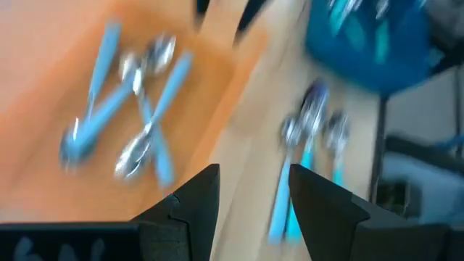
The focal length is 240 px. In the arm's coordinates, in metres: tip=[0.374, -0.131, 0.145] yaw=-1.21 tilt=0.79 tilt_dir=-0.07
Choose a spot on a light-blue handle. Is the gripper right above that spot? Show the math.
Light-blue handle: pixel (280, 204)
Spot straight below the gripper: (187, 198)
Error right in the image ≈ 0.106 m
Error up in the image ≈ -0.004 m
Image right, in the arm's axes = (cos(yaw), sin(yaw)) = (cos(-1.21), sin(-1.21)) = (0.353, -0.936)
Image up, in the arm's axes = (-sin(yaw), cos(yaw)) = (0.936, 0.353)
Move = error right * image right + error up * image up = 0.106 * (0.353, -0.936) + (-0.004) * (0.936, 0.353) = (0.034, -0.101) m
New position = tip + move = (0.374, -0.131) + (0.034, -0.101) = (0.408, -0.232) m
Length of the move = sqrt(0.034^2 + (-0.101)^2) = 0.107 m
Lined up (within 0.02 m)? 0.107 >= 0.02, so no
